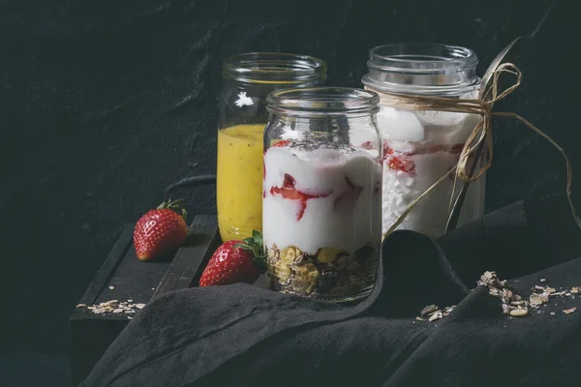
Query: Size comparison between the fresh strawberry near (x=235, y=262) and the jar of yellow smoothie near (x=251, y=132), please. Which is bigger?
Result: bigger is the jar of yellow smoothie
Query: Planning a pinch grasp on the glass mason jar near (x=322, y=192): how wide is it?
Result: Maybe 7.3 centimetres.
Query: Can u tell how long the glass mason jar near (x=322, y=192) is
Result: Probably 13.1 centimetres.
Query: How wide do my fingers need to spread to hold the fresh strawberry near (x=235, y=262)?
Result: It measures about 3.0 centimetres.
